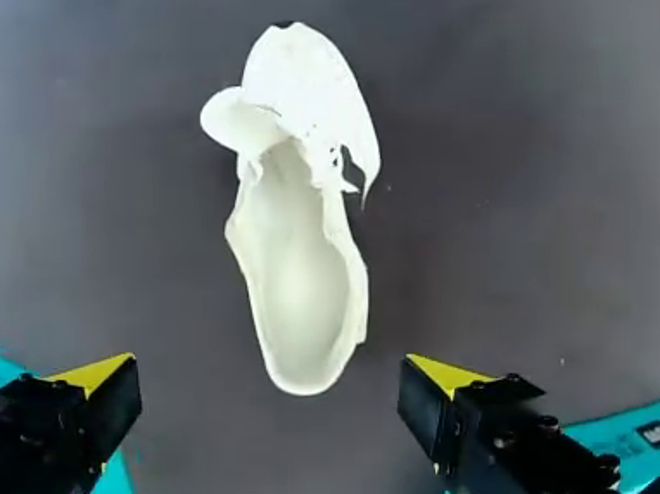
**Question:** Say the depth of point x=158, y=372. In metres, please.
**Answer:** 0.351 m.

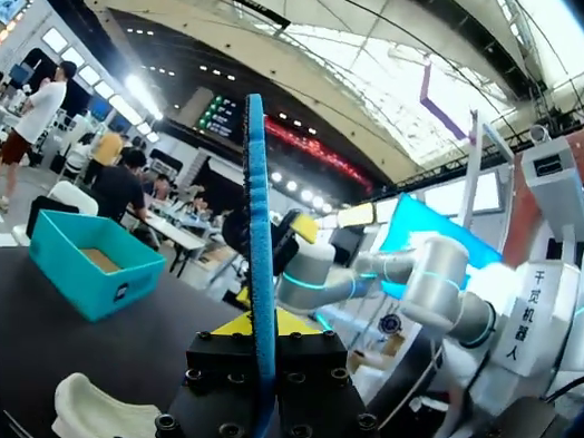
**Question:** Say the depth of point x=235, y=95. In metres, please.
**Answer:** 6.388 m.

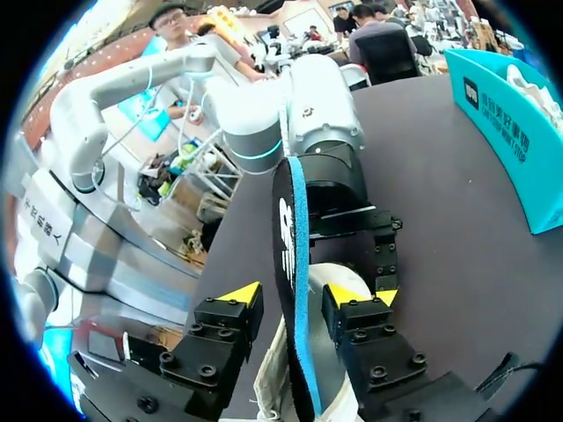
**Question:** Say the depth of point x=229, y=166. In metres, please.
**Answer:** 2.084 m.

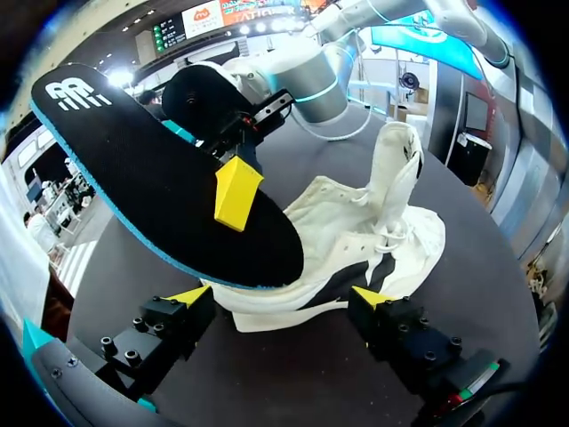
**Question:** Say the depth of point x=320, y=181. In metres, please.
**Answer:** 0.153 m.

